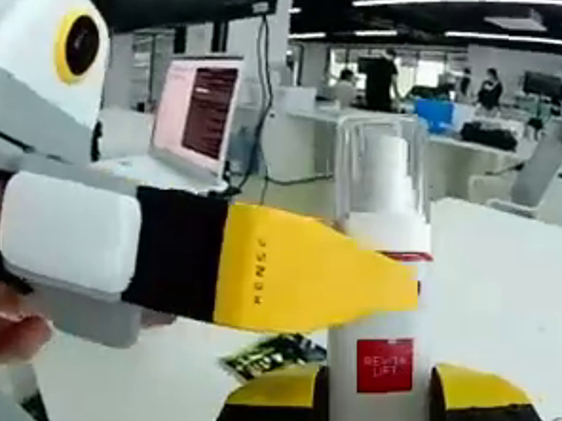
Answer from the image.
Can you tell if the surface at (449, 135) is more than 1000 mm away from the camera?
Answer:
yes
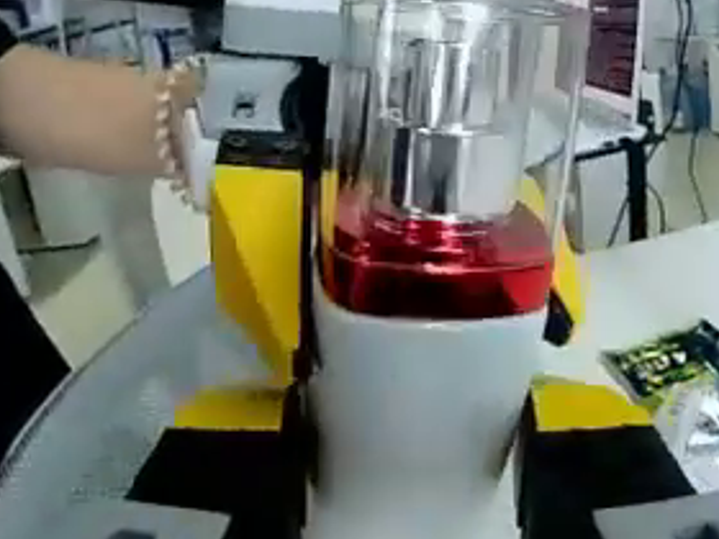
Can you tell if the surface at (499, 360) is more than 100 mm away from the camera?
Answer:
no
